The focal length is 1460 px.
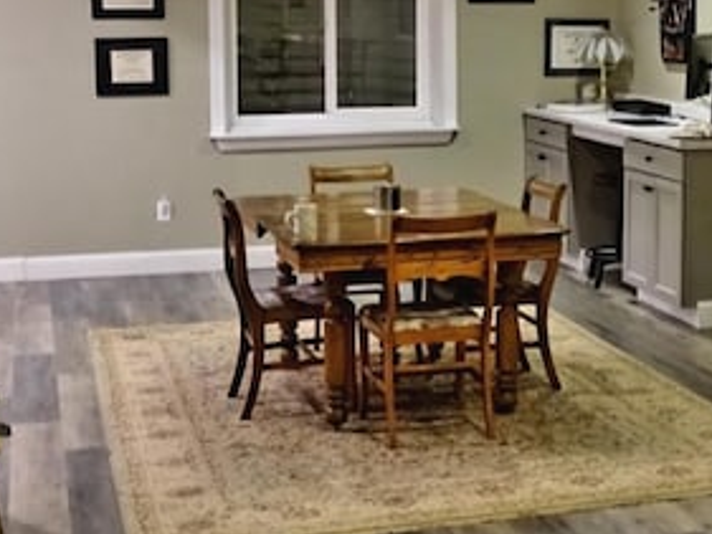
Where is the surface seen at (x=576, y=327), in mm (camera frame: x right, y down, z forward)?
(1051, 293, 6951)

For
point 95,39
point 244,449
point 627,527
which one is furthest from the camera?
point 95,39

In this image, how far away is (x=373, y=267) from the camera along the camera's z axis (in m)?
5.21

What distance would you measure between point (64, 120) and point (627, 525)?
16.3 feet

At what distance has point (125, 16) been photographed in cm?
839

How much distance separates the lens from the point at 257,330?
5.54 metres

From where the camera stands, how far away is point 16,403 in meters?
5.98

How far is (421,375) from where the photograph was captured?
5364 mm

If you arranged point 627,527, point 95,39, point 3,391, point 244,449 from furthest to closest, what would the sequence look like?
point 95,39 > point 3,391 > point 244,449 > point 627,527

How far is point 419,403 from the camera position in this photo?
5713 mm

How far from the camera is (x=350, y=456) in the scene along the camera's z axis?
16.7ft

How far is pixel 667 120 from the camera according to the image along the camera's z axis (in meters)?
7.87

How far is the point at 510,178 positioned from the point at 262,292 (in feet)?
6.63

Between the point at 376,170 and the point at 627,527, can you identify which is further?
the point at 376,170

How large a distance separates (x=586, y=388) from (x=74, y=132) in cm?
381

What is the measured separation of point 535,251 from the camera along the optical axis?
5420 mm

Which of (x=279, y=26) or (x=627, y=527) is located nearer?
(x=627, y=527)

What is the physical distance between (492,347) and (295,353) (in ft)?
2.61

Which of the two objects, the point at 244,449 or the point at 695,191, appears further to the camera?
the point at 695,191

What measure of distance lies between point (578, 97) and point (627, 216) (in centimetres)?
174

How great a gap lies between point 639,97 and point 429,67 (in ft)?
4.31

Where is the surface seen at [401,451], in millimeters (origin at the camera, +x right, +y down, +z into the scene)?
(162, 637, 5128)

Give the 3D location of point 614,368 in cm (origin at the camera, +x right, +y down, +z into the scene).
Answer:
(109, 43, 615)
